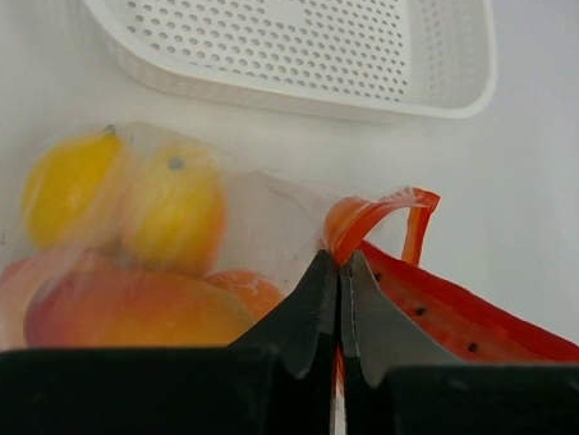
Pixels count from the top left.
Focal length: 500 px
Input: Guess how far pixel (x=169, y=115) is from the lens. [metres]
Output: ~0.390 m
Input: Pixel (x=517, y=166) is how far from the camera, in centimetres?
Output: ~55.1 cm
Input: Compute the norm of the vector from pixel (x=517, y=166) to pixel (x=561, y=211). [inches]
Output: ~3.4 in
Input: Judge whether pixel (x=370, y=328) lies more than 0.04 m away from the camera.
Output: yes
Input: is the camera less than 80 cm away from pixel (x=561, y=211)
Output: yes
